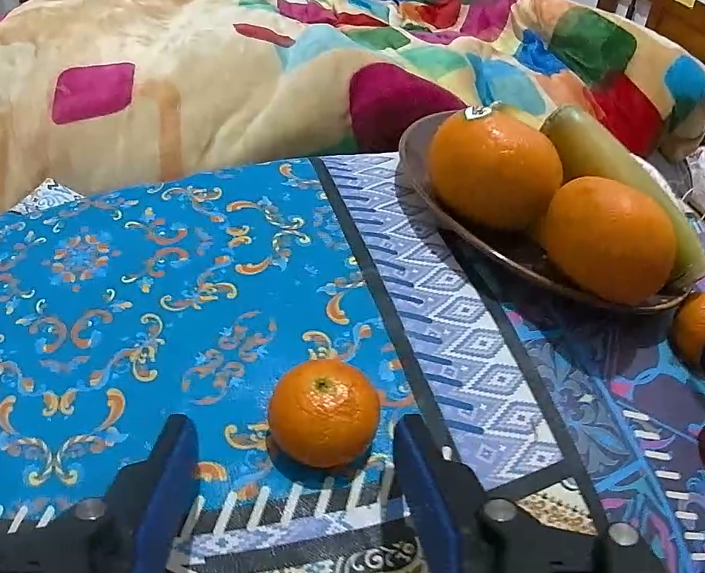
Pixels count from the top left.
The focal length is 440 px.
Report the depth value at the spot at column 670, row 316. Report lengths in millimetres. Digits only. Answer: 198
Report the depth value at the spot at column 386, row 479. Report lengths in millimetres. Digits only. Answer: 129
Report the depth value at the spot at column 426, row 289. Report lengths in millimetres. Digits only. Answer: 191
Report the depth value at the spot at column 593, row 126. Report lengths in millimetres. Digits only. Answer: 193
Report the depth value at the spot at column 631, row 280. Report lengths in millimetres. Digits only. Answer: 150
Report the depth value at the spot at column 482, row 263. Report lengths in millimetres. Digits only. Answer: 206
